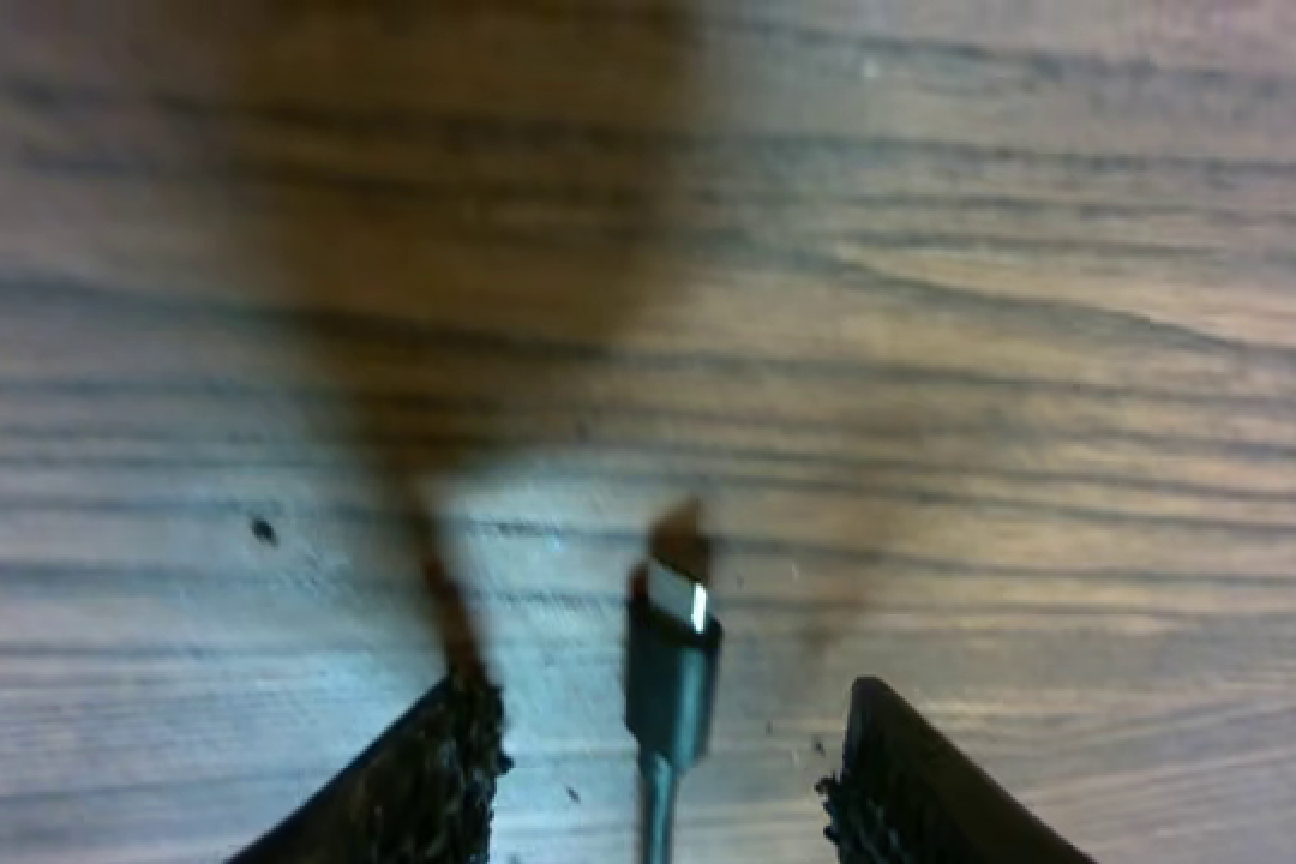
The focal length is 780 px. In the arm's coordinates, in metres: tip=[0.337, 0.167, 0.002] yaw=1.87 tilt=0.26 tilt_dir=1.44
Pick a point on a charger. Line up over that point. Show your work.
Charger: pixel (670, 649)
Going straight down, the gripper lands at: (672, 686)
Gap right in the picture ~ 0.000 m
Gap up in the picture ~ 0.006 m
Picture right, in the arm's axes = (cos(yaw), sin(yaw)) = (cos(1.87), sin(1.87)) = (-0.295, 0.956)
Picture up, in the arm's axes = (-sin(yaw), cos(yaw)) = (-0.956, -0.295)
Move = gap right * picture right + gap up * picture up = 0.000 * (-0.295, 0.956) + 0.006 * (-0.956, -0.295) = (-0.006, -0.002) m
Target = tip + move = (0.337, 0.167) + (-0.006, -0.002) = (0.331, 0.165) m
Length of the move = sqrt((-0.006)**2 + (-0.002)**2) = 0.006 m
Already lined up (within 0.02 m)? 0.006 < 0.02, so yes
